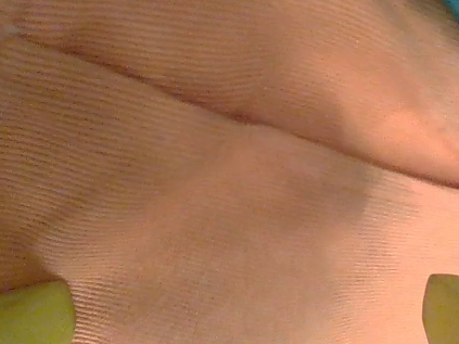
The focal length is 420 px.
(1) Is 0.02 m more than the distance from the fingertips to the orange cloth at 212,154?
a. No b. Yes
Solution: a.
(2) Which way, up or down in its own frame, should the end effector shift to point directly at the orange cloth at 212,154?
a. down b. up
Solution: b.
